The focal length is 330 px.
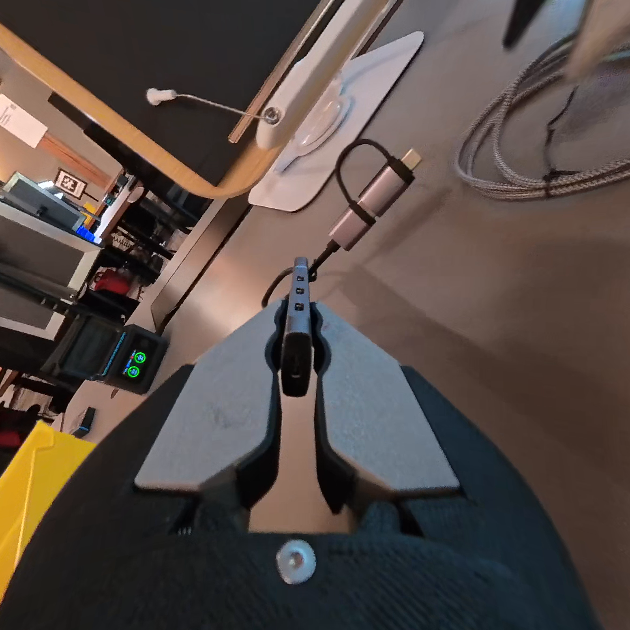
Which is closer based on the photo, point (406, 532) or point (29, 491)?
point (406, 532)

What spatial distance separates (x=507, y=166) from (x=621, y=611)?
20.9 cm

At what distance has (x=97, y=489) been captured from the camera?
2.34 inches

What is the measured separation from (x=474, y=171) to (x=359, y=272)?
0.314 ft

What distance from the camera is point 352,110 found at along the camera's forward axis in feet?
1.240

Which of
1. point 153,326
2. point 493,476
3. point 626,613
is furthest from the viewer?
point 153,326

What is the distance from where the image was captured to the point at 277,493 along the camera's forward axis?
19.4cm

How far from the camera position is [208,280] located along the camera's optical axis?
0.430 m

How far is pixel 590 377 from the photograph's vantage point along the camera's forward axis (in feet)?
0.428

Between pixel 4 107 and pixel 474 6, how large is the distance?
5.064m

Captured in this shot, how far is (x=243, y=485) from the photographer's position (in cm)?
6.6

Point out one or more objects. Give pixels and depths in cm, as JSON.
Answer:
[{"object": "brown table", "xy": [501, 365], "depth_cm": 15.2}, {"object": "slim grey hub", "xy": [295, 348], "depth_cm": 9.4}, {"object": "grey adapter plug", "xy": [373, 202], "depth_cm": 17.5}, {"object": "green display", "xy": [133, 361], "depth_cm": 37.4}]

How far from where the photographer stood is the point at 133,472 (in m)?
0.063

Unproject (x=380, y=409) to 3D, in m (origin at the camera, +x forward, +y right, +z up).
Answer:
(0.080, 0.016, -0.024)

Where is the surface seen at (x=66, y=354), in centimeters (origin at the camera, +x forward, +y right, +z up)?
(37.0, -29.5, -4.9)

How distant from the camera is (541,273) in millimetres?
163

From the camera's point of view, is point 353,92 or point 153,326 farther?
point 153,326

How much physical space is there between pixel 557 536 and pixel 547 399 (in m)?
0.094
